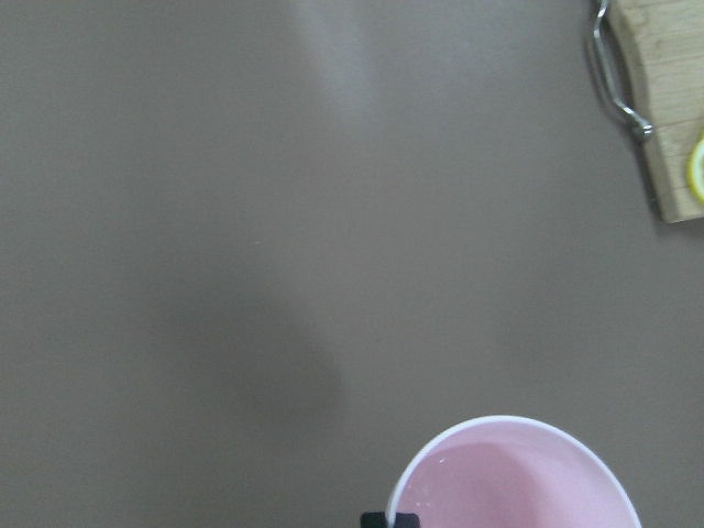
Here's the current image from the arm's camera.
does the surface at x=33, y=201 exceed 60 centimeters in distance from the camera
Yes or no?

No

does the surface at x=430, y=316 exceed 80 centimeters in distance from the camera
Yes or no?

No

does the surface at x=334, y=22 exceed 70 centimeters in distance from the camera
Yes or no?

No

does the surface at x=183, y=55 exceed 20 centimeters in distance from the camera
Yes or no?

Yes

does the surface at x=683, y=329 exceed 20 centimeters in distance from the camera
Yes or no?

Yes

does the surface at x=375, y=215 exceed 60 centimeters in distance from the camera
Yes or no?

No

